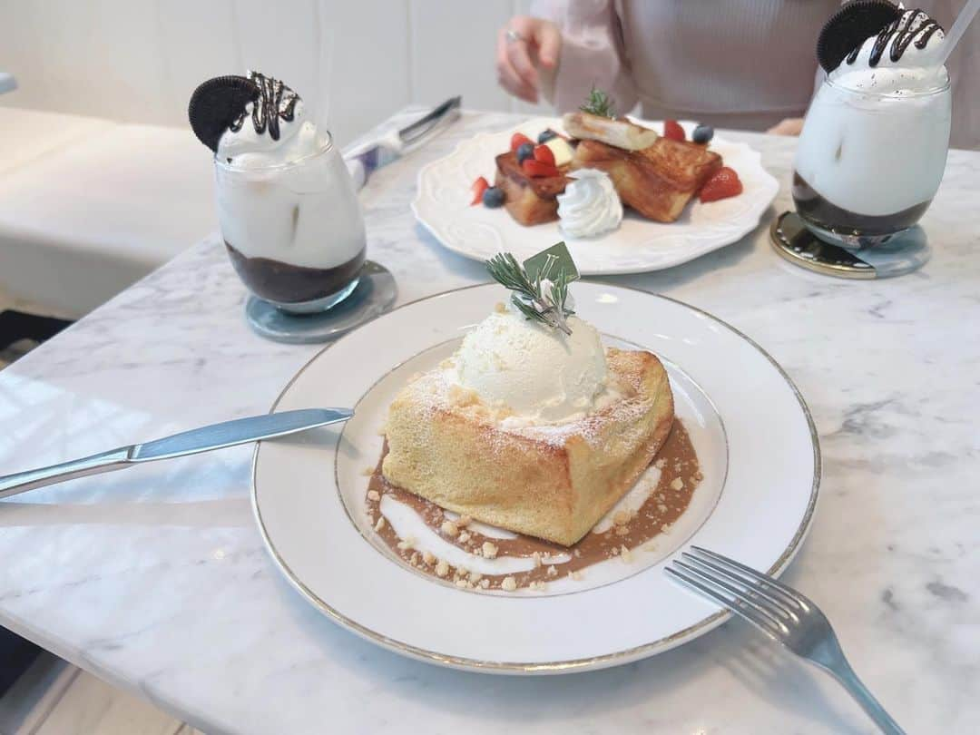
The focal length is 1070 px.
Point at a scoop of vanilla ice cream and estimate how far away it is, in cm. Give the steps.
Position in the image: (532, 367)
Opposite edges: (455, 353), (604, 380)
Size in pixels = √((604 − 455)² + (380 − 353)²) = 151 px
Real size ≈ 7.3 cm
Depth = focal length × real size ÷ size in pixels = 1070 × 7.3 ÷ 151 = 51.7 cm
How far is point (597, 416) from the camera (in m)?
0.511
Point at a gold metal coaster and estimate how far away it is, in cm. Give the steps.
Position in the image: (844, 259)
Opposite edges: (769, 240), (926, 260)
Size in pixels = √((926 − 769)² + (260 − 240)²) = 158 px
Real size ≈ 9.9 cm
Depth = focal length × real size ÷ size in pixels = 1070 × 9.9 ÷ 158 = 67.0 cm
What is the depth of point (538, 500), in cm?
48.9
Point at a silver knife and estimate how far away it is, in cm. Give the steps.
Position in the image: (400, 142)
Opposite edges: (350, 171), (462, 102)
Size in pixels = √((462 − 350)² + (171 − 102)²) = 132 px
Real size ≈ 10.5 cm
Depth = focal length × real size ÷ size in pixels = 1070 × 10.5 ÷ 132 = 85.1 cm
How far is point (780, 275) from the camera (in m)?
0.665
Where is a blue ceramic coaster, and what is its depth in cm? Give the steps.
Position in the image: (329, 319)
Opposite edges: (257, 331), (396, 290)
Size in pixels = √((396 − 257)² + (331 − 290)²) = 145 px
Real size ≈ 8.8 cm
Depth = focal length × real size ÷ size in pixels = 1070 × 8.8 ÷ 145 = 64.9 cm
